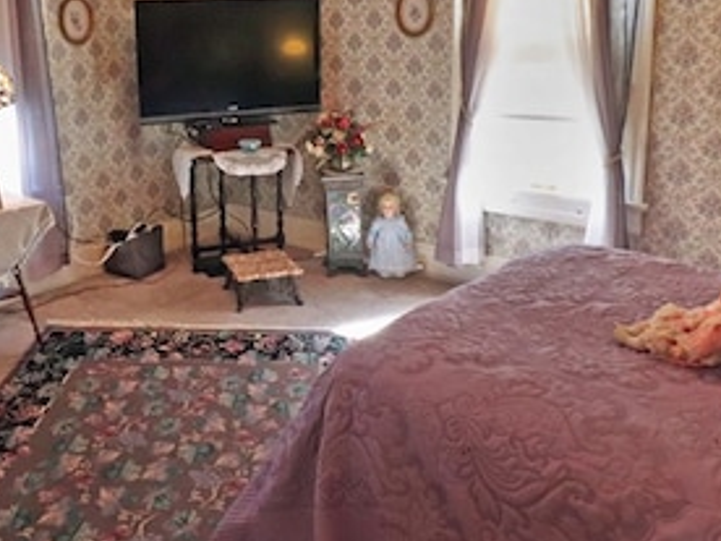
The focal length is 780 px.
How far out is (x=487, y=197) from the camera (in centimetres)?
438

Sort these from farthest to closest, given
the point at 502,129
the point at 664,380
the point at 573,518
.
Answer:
the point at 502,129, the point at 664,380, the point at 573,518

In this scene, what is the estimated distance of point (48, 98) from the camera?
3.92 m

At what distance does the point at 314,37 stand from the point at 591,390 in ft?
10.5

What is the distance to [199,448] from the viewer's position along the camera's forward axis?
9.31ft

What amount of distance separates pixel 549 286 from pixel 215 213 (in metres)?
3.15

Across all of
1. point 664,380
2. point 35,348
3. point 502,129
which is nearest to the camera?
point 664,380

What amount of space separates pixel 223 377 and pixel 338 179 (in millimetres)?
1569

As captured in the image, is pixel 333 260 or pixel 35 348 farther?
pixel 333 260

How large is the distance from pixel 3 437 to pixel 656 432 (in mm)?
2189

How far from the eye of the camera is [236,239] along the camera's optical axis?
510 cm

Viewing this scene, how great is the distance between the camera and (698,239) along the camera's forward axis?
12.9ft

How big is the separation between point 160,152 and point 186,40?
2.77 feet

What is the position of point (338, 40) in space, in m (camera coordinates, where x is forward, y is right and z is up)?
(4.61, -0.14, 1.38)

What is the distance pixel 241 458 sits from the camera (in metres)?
2.80

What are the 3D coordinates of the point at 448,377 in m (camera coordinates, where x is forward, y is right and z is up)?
(1.83, 0.17, -0.22)

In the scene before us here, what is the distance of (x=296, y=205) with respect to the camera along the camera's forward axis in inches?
202

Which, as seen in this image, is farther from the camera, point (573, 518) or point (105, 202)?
point (105, 202)

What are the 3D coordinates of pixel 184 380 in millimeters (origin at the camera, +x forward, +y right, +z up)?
(3304, -752, -457)

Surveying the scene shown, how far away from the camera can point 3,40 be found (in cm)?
366

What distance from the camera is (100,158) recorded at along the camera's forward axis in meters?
4.43

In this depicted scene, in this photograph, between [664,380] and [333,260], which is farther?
[333,260]

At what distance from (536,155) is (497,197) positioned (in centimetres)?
31
